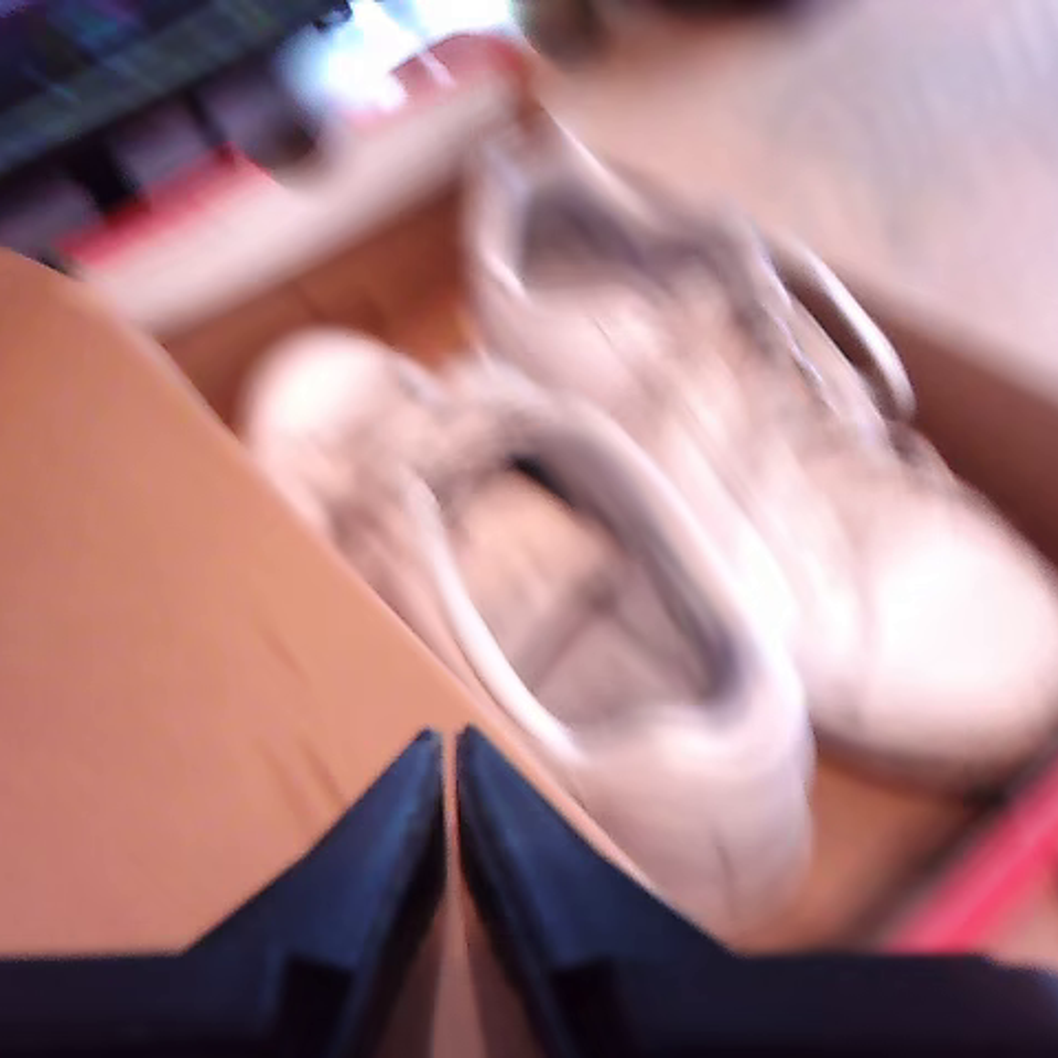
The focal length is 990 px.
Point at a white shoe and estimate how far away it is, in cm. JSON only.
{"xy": [944, 649], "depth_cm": 31.2}
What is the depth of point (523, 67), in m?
0.427
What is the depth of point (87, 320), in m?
0.337
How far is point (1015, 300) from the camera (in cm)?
43.9
